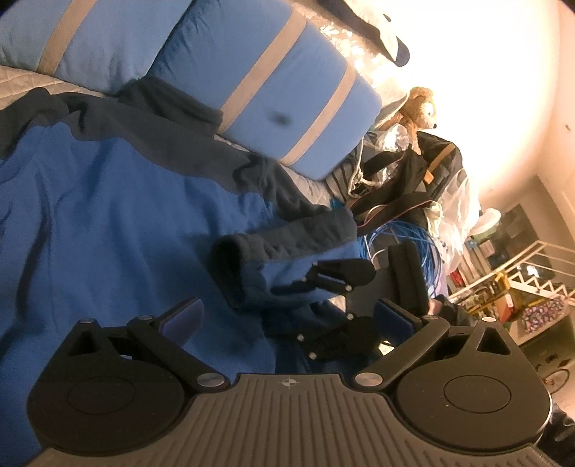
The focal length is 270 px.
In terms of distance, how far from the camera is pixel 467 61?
82.4 cm

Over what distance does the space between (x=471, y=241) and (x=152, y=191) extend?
4296mm

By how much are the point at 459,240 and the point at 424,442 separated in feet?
3.796

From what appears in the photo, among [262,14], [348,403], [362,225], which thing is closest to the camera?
[348,403]

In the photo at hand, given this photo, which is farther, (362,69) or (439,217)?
(439,217)

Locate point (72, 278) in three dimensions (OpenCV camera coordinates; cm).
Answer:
(-20.0, 3.4, 18.3)

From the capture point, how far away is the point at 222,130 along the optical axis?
0.515 meters

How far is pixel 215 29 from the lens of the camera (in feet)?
1.152

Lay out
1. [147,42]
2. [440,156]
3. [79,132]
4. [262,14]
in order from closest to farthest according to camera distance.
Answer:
[79,132] → [147,42] → [262,14] → [440,156]

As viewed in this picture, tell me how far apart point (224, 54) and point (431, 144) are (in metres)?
1.089

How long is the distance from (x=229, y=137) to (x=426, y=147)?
3.333ft

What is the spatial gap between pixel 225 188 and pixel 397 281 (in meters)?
0.320

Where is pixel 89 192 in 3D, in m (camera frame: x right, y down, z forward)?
(-0.228, -0.057, 0.237)

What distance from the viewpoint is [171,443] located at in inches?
1.47

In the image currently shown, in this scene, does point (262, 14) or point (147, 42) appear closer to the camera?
point (147, 42)

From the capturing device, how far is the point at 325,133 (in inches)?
25.12

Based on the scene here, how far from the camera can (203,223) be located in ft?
1.200

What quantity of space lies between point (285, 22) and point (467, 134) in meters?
1.455

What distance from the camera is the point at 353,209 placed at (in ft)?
2.477

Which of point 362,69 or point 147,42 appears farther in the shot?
point 362,69

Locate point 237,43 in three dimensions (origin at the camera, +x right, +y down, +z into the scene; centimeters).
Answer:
(-9.7, -36.8, 38.7)

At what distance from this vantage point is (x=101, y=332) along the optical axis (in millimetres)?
73

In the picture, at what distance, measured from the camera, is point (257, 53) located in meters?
0.417
